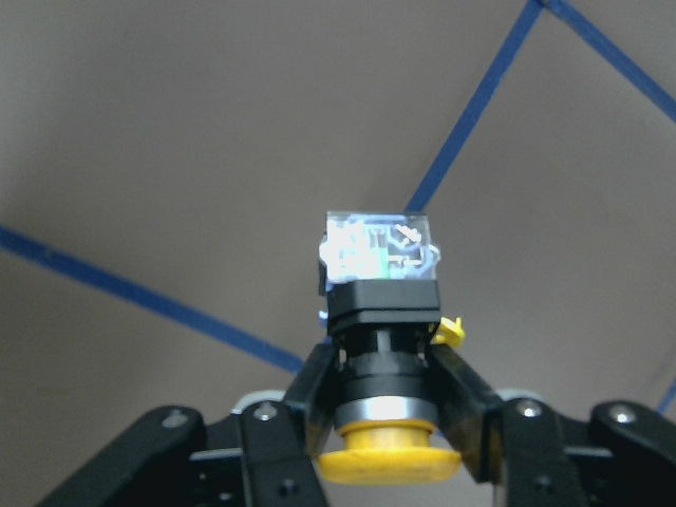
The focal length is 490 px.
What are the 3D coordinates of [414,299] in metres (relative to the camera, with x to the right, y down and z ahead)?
(0.020, 0.014, 0.144)

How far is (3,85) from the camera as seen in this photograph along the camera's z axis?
21.5 cm

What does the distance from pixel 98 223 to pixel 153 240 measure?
25 millimetres

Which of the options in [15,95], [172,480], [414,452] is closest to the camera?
[172,480]

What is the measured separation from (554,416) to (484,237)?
0.562 feet

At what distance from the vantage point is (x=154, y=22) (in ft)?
0.755

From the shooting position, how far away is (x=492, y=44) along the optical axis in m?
0.270

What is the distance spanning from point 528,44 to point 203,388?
0.825 ft

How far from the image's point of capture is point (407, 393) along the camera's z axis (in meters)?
0.129

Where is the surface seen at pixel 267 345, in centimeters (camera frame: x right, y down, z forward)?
(-3.9, 4.6, 24.3)

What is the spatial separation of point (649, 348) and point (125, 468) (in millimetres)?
305

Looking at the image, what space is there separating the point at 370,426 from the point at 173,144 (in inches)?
6.56

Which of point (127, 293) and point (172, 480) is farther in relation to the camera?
point (127, 293)

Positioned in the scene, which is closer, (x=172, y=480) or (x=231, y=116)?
(x=172, y=480)

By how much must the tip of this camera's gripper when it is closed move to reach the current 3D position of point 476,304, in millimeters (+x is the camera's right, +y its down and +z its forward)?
(60, -10, 110)

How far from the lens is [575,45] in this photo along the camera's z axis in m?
0.283

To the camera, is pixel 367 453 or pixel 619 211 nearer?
pixel 367 453

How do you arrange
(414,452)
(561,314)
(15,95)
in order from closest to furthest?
1. (414,452)
2. (15,95)
3. (561,314)

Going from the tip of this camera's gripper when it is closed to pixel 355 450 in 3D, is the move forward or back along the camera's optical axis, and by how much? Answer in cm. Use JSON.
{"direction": "back", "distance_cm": 3.4}

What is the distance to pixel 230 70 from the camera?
0.238 m

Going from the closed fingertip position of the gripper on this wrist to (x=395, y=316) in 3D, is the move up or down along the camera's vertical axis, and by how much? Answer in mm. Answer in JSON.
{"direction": "up", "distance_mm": 20}

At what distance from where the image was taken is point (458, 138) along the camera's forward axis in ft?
0.872

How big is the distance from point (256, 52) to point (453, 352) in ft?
0.576

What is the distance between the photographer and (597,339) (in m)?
0.288

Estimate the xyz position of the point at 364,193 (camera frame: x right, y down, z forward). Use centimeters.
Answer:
(0.9, -3.0, 25.4)

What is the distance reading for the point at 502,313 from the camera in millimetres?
273

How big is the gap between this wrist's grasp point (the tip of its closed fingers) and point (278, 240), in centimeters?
10.5
